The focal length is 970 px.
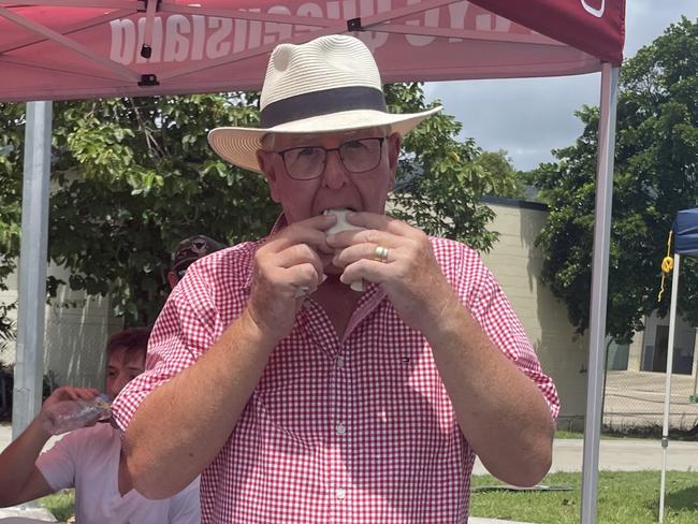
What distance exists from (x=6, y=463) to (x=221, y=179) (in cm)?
631

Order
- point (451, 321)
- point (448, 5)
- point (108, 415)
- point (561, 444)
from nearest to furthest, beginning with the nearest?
point (451, 321)
point (108, 415)
point (448, 5)
point (561, 444)

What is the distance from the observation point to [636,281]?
17.8 m

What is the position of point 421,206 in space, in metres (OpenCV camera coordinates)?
(0.91, -0.70, 12.20)

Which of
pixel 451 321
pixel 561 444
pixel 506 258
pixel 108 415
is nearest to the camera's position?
pixel 451 321

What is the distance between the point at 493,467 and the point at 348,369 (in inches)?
10.5

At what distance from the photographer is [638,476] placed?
1091cm

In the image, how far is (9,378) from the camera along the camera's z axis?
48.1 ft

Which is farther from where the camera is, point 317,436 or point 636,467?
point 636,467

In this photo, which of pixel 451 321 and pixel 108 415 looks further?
pixel 108 415

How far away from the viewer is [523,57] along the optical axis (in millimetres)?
3238

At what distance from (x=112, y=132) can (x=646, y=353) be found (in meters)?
20.9

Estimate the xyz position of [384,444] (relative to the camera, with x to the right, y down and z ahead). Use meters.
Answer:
(0.06, 0.28, 1.49)

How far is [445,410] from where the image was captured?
1502 millimetres

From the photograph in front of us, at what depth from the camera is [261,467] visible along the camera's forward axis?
1486mm

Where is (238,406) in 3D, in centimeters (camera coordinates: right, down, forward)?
(-16, 20, 137)

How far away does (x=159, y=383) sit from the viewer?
1.48 meters

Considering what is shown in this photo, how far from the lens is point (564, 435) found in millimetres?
16234

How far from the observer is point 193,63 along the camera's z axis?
12.1ft

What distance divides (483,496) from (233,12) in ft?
20.5

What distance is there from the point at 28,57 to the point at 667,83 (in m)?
17.3

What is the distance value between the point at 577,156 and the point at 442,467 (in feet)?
61.1

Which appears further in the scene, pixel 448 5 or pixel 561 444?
pixel 561 444
